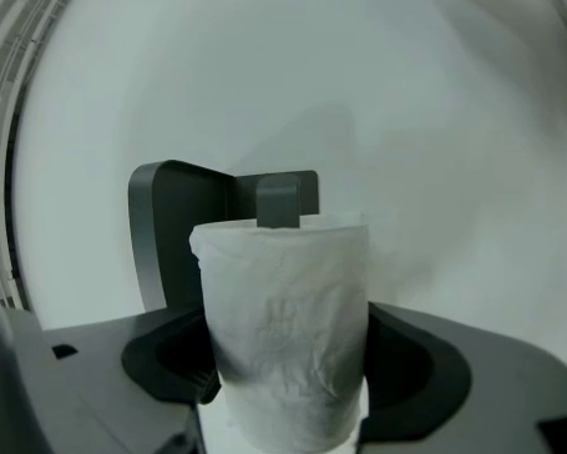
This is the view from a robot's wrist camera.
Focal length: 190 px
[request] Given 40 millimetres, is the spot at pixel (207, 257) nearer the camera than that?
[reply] No
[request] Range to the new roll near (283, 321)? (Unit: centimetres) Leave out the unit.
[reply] 6.1
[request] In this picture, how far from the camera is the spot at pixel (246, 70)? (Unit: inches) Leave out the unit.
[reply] 6.1
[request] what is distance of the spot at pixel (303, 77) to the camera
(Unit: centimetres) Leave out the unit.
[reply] 14.7
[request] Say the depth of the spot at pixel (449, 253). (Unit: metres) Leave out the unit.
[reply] 0.150
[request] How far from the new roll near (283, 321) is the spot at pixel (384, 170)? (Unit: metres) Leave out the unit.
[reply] 0.151
